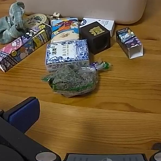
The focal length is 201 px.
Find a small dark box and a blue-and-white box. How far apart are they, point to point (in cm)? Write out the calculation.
Small dark box: at (130, 41), depth ≈ 30.3 cm
Blue-and-white box: at (66, 53), depth ≈ 29.0 cm
Difference in the image plane ≈ 9.5 cm
Depth difference = 30.3 - 29.0 = 1.3 cm
Distance = √(difference in the image plane² + depth difference²) = √(9.5² + 1.3²) = 9.6 cm
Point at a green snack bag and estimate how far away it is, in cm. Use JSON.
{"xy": [71, 79], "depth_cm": 24.3}
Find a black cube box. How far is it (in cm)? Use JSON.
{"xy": [95, 37], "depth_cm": 30.2}
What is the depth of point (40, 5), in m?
0.382
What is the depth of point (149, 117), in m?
0.229
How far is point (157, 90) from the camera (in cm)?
26.1
